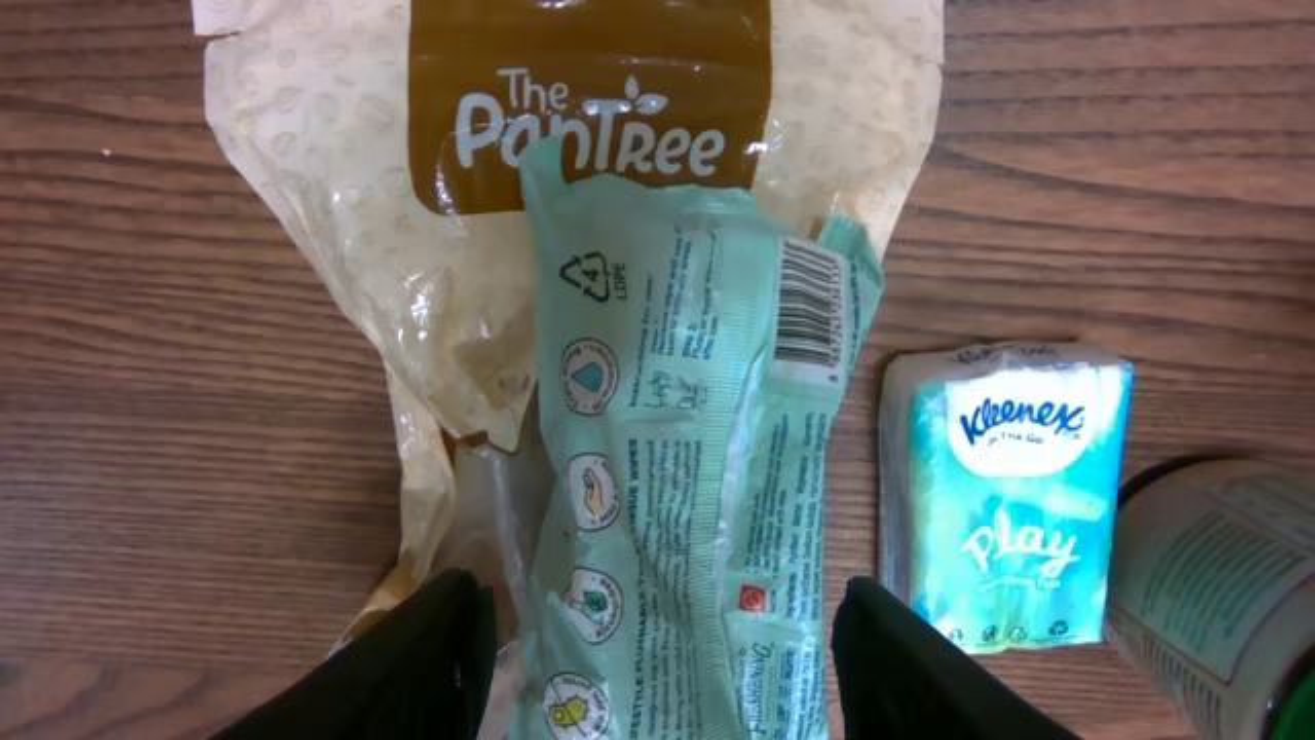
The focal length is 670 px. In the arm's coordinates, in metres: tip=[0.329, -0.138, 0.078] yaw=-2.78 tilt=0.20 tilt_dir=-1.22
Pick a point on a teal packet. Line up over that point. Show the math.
Teal packet: pixel (705, 311)
Going straight down, the gripper lands at: (654, 529)
Offset right in the image ≈ 0.009 m
Offset up in the image ≈ 0.036 m
Image right, in the arm's axes = (cos(yaw), sin(yaw)) = (cos(-2.78), sin(-2.78)) = (-0.935, -0.354)
Image up, in the arm's axes = (-sin(yaw), cos(yaw)) = (0.354, -0.935)
Move = offset right × image right + offset up × image up = 0.009 × (-0.935, -0.354) + 0.036 × (0.354, -0.935) = (0.004, -0.037) m
Goal = tip + move = (0.329, -0.138) + (0.004, -0.037) = (0.333, -0.175) m
Length of the move = √(0.004² + (-0.037)²) = 0.037 m
Already lined up (within 0.02 m)? 0.037 ≥ 0.02, so no
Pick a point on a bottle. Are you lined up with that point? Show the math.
Bottle: pixel (1213, 572)
Going straight down, the gripper lands at: (654, 529)
Offset right in the image ≈ 0.127 m
Offset up in the image ≈ -0.024 m
Image right, in the arm's axes = (cos(yaw), sin(yaw)) = (cos(-2.78), sin(-2.78)) = (-0.935, -0.354)
Image up, in the arm's axes = (-sin(yaw), cos(yaw)) = (0.354, -0.935)
Move = offset right × image right + offset up × image up = 0.127 × (-0.935, -0.354) + (-0.024) × (0.354, -0.935) = (-0.127, -0.023) m
Goal = tip + move = (0.329, -0.138) + (-0.127, -0.023) = (0.202, -0.161) m
Length of the move = √((-0.127)² + (-0.023)²) = 0.129 m
Lined up (within 0.02 m)? 0.129 ≥ 0.02, so no
